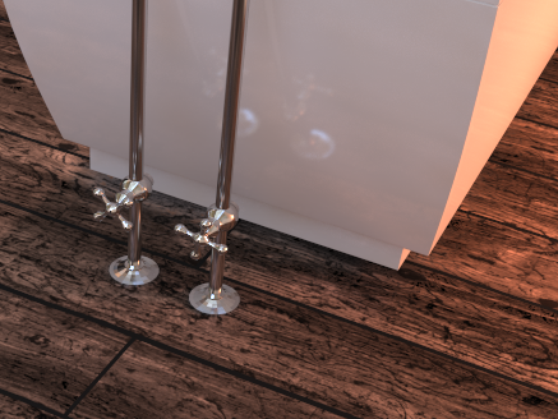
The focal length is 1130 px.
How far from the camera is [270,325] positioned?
1.89 meters

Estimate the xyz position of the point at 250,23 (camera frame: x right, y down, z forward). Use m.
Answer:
(-0.04, -0.27, 1.62)

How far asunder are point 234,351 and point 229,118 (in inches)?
15.9

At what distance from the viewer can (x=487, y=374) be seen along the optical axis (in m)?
1.84

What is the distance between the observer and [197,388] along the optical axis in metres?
1.75

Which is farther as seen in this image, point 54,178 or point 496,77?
point 54,178

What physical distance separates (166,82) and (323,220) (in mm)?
375

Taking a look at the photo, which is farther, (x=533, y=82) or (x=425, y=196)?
(x=533, y=82)

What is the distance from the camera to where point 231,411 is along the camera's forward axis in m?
1.72

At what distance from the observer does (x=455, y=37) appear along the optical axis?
58.5 inches

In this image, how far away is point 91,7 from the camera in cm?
174

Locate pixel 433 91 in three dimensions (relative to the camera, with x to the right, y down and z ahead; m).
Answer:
(0.21, -0.16, 1.57)

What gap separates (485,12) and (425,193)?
40 cm

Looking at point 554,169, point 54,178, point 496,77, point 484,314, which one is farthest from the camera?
point 554,169

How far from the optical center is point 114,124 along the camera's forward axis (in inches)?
78.3

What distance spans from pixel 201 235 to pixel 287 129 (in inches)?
8.5

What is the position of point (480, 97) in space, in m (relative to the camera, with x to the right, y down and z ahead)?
(0.28, -0.16, 1.58)

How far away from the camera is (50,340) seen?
5.94 ft

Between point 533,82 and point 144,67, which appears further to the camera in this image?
point 533,82

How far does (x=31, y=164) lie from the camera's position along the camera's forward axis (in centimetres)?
221

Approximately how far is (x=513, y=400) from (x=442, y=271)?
32 cm

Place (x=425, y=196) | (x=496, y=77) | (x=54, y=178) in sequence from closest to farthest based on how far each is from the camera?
(x=496, y=77) → (x=425, y=196) → (x=54, y=178)

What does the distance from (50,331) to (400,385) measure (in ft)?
1.87
